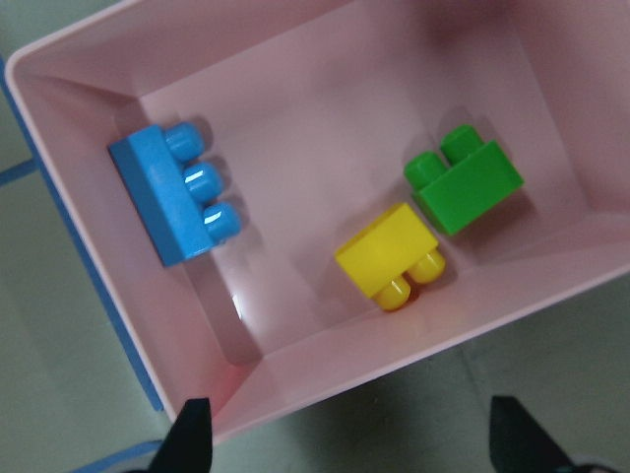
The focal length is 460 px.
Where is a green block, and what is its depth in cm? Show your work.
Location: (456, 194)
Edges: (419, 207), (500, 149)
Size in the image = √((500 − 419)² + (207 − 149)²) = 100 px
Actual size ≈ 6.6 cm
Distance = focal length × actual size ÷ size in the image = 460 × 6.6 ÷ 100 = 30.4 cm
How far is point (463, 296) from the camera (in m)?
0.310
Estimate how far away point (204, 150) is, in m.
0.345
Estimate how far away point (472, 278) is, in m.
0.338
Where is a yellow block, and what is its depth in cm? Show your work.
Location: (397, 245)
Edges: (358, 287), (428, 231)
Size in the image = √((428 − 358)² + (287 − 231)²) = 90 px
Actual size ≈ 6.2 cm
Distance = focal length × actual size ÷ size in the image = 460 × 6.2 ÷ 90 = 31.7 cm
